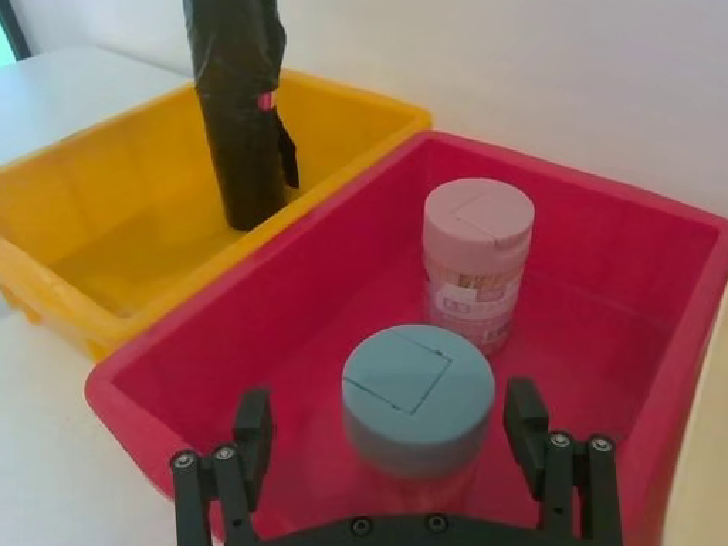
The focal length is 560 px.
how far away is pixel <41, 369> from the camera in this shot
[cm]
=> approx. 29.7 cm
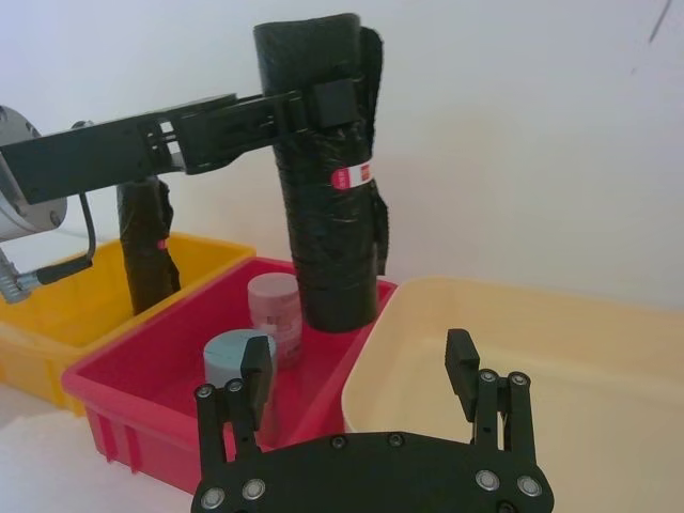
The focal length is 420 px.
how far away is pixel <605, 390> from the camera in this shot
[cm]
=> approx. 38.7 cm
